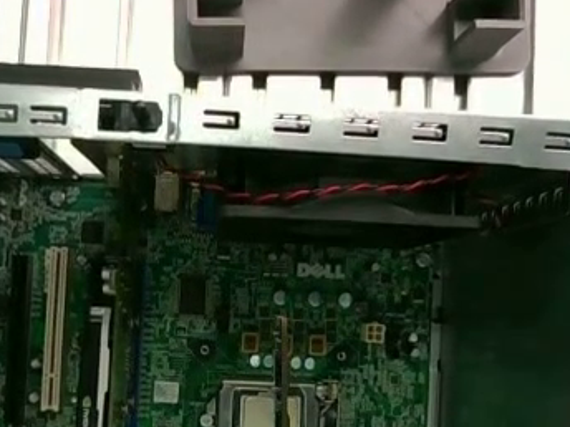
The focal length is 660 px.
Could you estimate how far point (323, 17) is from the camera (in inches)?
15.38

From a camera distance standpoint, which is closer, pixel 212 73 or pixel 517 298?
pixel 517 298

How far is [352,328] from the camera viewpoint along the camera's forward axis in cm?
35.9

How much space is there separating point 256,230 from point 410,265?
0.421ft

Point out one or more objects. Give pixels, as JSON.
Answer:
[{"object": "processor socket", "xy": [265, 421]}, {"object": "ram", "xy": [282, 371]}]

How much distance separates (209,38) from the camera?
1.173 ft

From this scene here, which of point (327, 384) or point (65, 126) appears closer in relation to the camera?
point (65, 126)

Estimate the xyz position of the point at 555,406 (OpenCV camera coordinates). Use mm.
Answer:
(100, 72, 242)

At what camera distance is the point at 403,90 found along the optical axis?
394 mm

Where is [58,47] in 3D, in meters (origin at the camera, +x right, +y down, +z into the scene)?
(-0.129, -0.094, 0.375)

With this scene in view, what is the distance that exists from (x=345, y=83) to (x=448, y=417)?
0.645ft

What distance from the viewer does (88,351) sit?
0.276m

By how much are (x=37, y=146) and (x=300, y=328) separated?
0.182m

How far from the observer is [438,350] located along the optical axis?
0.372 m

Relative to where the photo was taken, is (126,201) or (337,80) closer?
(126,201)

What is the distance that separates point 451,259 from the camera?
366 mm

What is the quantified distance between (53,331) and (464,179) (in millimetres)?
218

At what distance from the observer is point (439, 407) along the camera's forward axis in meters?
0.364
